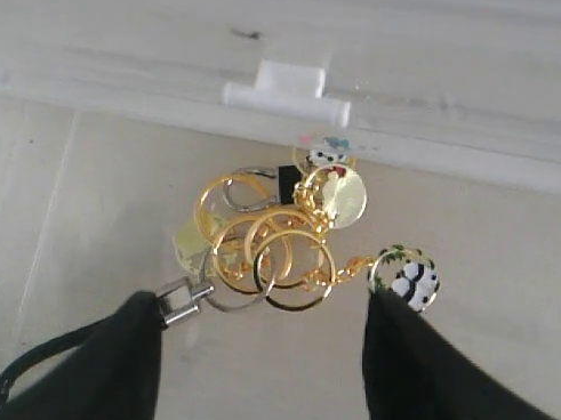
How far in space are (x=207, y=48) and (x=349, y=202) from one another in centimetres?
10.7

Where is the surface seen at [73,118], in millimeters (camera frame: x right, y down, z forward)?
(-96, -43, 258)

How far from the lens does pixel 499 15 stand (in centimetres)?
9.7

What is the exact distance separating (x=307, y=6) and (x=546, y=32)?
0.141ft

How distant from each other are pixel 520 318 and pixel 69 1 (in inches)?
7.25

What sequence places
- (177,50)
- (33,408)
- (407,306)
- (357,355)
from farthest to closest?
(357,355) > (177,50) > (407,306) > (33,408)

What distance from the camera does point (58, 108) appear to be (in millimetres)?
257

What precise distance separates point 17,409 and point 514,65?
0.108 m

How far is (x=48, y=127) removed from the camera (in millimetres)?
260

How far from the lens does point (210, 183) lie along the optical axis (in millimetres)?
238

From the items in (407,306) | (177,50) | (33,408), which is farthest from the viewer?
(177,50)

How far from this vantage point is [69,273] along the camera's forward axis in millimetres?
243

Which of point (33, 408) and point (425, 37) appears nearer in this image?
point (33, 408)

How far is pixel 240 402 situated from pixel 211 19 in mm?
153

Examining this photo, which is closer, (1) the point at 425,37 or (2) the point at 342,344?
(1) the point at 425,37

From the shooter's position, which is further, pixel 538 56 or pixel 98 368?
pixel 538 56

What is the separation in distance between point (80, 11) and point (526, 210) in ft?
0.569

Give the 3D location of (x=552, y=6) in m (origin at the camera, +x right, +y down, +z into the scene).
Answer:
(0.044, -0.033, 0.092)

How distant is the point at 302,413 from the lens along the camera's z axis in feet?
0.710

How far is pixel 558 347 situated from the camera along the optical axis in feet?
0.687

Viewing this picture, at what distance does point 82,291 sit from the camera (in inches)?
9.45

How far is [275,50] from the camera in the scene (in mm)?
125

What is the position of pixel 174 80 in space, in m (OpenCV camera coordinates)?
(-0.031, -0.038, 0.164)
